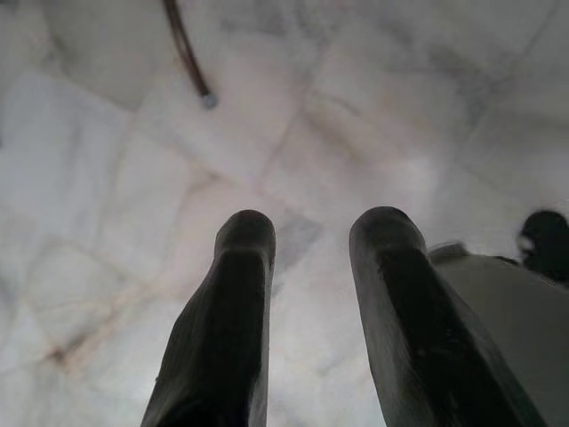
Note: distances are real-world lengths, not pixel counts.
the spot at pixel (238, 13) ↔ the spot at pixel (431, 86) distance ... 13.6 inches.
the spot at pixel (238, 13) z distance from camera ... 24.7 inches.
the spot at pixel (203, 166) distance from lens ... 25.3 inches.
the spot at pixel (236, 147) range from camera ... 24.9 inches.
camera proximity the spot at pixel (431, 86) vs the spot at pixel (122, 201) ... The spot at pixel (431, 86).
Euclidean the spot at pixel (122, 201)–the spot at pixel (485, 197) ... 24.5 inches.
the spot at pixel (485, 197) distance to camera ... 22.6 inches.
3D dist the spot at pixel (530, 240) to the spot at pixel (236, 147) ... 19.3 inches.
